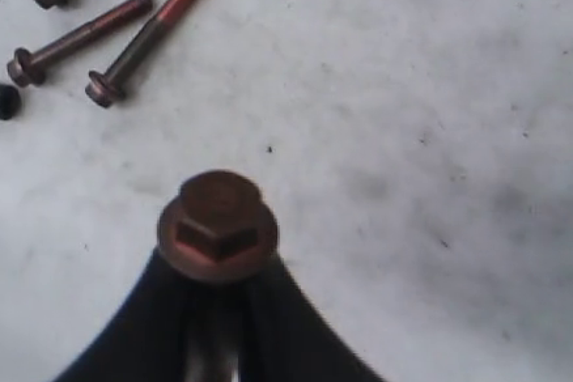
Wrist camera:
Prompt: Determine whether the rusty brown bolt at pixel (x=219, y=228) is wider than 0.3 inches.
Response: yep

Prompt: i need the depth for the rusty brown bolt at pixel (x=219, y=228)
Use inches.
Response: 3.9

